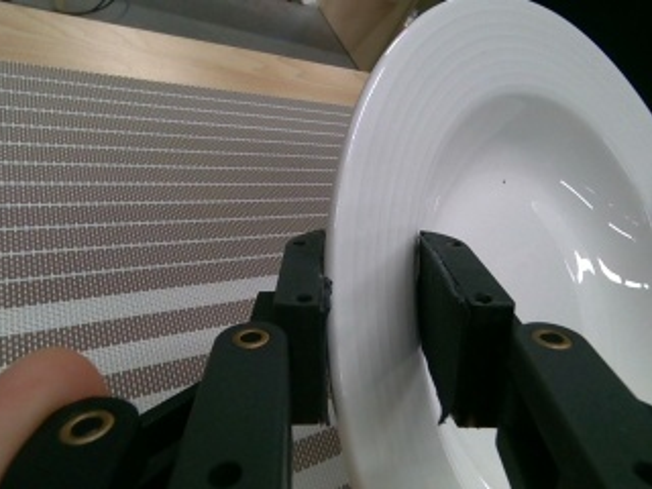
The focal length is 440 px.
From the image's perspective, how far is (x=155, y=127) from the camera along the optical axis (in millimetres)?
259

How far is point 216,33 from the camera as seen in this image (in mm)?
1478

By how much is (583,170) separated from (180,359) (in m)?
0.181

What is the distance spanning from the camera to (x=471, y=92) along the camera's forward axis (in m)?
0.124

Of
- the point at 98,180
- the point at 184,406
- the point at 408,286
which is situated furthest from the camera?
the point at 98,180

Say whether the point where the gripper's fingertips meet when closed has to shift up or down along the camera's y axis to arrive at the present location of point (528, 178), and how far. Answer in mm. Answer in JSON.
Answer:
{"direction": "up", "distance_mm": 33}

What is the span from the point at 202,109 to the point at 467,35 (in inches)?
8.04

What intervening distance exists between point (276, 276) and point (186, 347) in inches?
2.41

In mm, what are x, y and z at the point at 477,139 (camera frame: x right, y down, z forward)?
(49, -34, 142)

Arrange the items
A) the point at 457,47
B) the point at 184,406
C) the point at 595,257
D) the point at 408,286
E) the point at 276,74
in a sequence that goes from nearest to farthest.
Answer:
the point at 184,406 < the point at 408,286 < the point at 457,47 < the point at 595,257 < the point at 276,74

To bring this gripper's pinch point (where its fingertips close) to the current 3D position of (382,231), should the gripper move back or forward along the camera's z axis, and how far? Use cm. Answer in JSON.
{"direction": "back", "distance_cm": 2.1}

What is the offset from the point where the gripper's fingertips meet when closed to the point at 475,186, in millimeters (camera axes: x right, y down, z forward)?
(40, -28, 40)

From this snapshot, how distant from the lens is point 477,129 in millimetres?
138

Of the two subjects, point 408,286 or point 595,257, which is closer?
point 408,286

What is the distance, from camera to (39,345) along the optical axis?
16.4 cm

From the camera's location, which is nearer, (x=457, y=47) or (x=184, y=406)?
(x=184, y=406)

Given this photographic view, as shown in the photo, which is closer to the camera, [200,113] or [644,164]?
[644,164]

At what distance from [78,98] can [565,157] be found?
0.247 metres

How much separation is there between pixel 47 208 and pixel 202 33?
1436 mm

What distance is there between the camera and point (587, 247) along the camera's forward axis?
7.05 inches

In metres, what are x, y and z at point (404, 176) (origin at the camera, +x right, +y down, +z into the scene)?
(0.017, -0.015, 0.098)

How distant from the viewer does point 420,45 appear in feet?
0.352

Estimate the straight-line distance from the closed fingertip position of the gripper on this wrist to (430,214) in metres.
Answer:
0.027

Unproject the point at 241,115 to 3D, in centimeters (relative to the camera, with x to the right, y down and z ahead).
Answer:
(-5.7, -8.8, 30.1)

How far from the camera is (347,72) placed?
0.410 m

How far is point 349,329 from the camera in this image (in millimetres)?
85

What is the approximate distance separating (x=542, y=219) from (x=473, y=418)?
0.117 metres
